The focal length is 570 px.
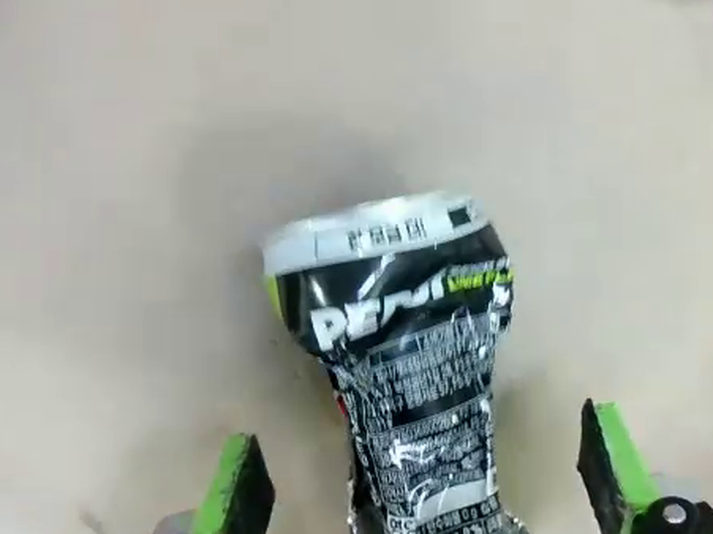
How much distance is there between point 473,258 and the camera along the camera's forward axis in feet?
0.387

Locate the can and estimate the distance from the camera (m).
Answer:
(421,417), 0.120 m

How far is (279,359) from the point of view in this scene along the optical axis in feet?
0.535

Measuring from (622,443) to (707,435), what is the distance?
91mm

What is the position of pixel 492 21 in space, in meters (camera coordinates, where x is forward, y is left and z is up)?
(0.165, -0.041, 0.077)

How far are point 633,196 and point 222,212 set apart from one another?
12.8 cm

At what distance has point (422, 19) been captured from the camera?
6.43 inches

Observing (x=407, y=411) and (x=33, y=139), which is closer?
(x=407, y=411)

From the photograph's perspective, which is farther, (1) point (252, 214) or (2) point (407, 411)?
(1) point (252, 214)

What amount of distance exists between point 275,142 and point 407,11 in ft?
0.186

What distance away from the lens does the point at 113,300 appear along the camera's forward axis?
0.159 meters

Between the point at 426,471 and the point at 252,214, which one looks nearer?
the point at 426,471

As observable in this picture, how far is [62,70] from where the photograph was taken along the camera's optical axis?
0.513 ft

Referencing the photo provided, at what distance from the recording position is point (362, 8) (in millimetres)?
162

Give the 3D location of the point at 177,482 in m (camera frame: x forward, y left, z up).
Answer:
(0.162, 0.056, -0.066)

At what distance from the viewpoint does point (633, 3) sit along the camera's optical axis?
167 mm

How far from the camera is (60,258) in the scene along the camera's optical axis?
0.158 m

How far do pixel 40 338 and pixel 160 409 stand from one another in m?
0.044
